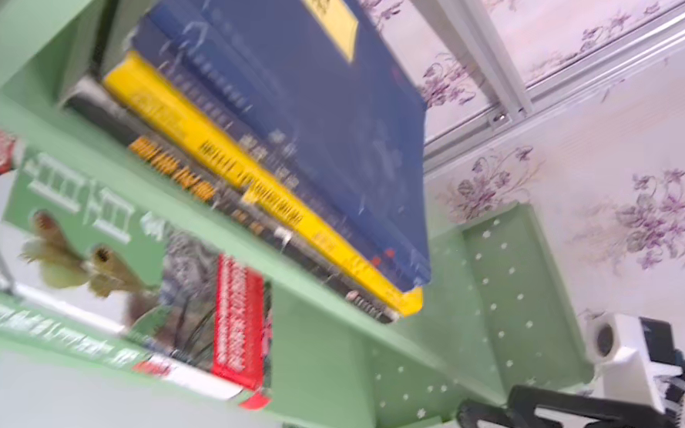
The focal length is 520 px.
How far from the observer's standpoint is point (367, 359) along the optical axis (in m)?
0.61

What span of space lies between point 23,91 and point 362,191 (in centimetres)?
13.7

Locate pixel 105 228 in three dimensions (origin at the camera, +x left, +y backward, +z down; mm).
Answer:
(144, -315, 9)

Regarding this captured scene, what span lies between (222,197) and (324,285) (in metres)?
0.08

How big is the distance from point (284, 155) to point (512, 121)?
0.60 metres

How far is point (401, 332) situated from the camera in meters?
0.33

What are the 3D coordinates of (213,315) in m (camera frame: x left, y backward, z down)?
(0.092, -0.366, 0.069)

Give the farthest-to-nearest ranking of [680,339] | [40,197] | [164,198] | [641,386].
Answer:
[680,339], [641,386], [40,197], [164,198]

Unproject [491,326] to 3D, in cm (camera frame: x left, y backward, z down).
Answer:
(-15.9, -54.7, 11.4)

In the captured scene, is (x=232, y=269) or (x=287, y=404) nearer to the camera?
(x=232, y=269)

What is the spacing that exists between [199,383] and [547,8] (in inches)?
21.37

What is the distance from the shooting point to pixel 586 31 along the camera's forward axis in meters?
0.67

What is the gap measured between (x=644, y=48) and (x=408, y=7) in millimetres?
350

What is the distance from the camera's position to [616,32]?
2.271 ft

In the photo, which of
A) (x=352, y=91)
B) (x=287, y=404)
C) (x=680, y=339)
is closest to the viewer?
(x=352, y=91)

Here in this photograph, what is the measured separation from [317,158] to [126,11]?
0.09 metres

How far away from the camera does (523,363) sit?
513 millimetres

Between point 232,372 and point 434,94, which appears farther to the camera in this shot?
point 434,94

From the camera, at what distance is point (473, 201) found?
0.80m

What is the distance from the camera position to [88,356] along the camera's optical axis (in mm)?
297

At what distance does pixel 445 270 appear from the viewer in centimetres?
48.2

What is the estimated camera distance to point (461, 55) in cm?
64.9
